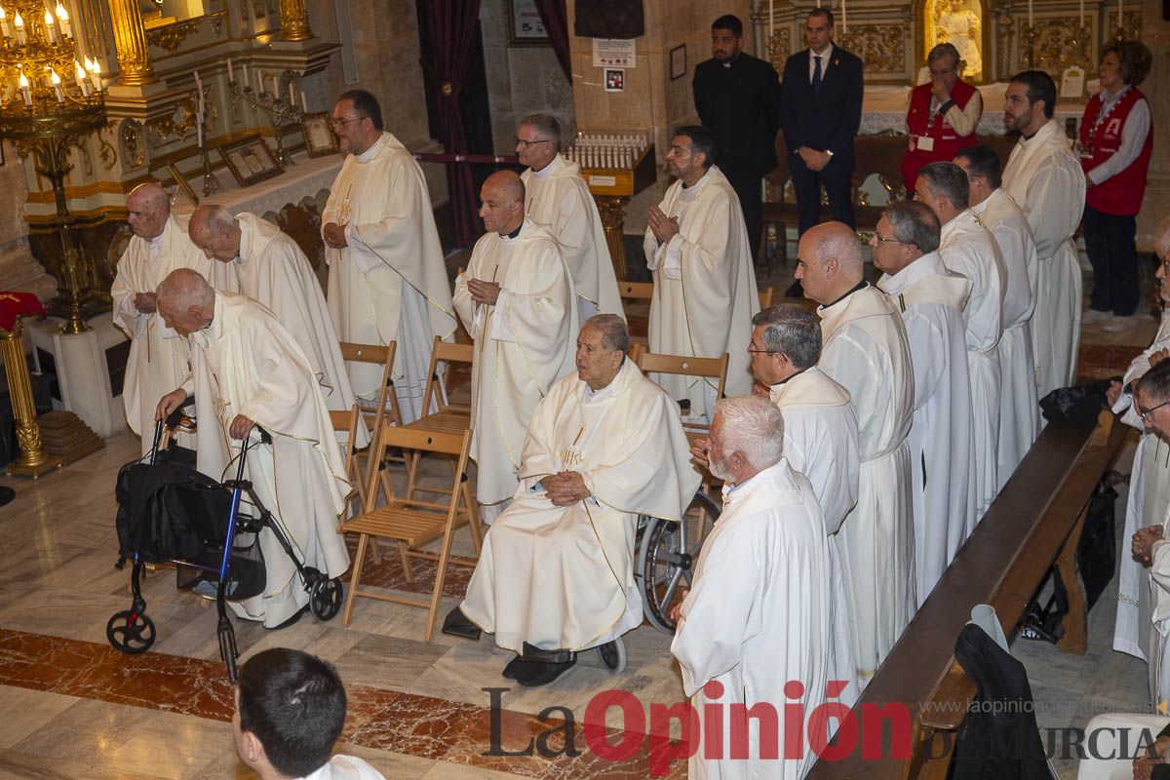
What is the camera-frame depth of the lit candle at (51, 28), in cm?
864.1
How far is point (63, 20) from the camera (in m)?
8.461
